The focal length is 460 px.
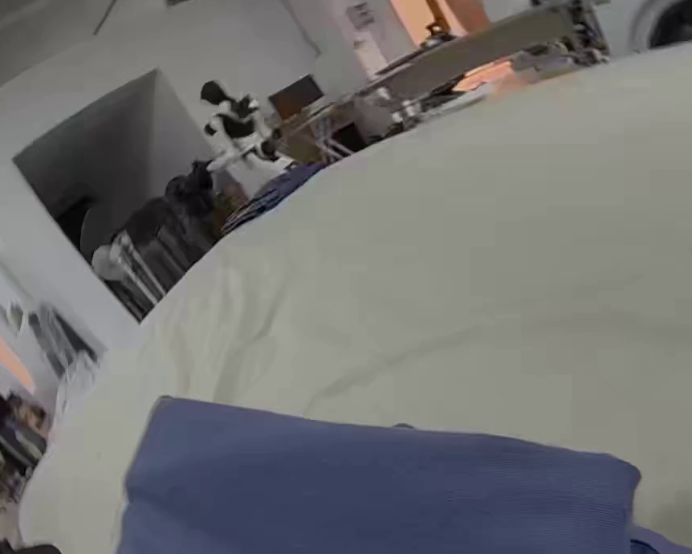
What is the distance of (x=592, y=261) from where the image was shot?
8.65 inches

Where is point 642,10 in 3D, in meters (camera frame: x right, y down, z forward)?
(0.739, -0.837, 1.012)

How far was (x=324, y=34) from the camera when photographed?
5.84 m

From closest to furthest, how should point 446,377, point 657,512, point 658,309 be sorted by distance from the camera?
point 657,512, point 658,309, point 446,377

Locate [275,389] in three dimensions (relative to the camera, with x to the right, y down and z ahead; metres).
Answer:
(-0.051, 0.076, 0.319)

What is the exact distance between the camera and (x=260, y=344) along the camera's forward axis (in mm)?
415

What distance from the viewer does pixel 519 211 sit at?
327mm

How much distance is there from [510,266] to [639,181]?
4.57 inches

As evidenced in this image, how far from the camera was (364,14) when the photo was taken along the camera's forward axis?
236.13 inches

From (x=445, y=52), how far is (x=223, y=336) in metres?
1.31

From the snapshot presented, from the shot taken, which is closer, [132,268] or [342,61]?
[132,268]

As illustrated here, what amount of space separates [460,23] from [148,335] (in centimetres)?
627.6

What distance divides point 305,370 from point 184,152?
18.340 ft

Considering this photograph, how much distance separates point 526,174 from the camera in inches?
15.25

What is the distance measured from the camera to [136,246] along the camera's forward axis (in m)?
4.42

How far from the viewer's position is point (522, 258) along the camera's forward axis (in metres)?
0.26

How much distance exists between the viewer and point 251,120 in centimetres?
399.0

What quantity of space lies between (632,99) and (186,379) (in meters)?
0.59

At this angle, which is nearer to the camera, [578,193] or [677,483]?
[677,483]

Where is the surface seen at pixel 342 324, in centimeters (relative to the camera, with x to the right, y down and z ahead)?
(-0.3, 3.4, 33.7)

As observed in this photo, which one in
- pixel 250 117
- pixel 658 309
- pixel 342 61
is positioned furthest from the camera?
pixel 342 61

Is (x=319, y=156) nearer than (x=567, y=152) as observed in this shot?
No

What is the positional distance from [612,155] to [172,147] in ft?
18.82
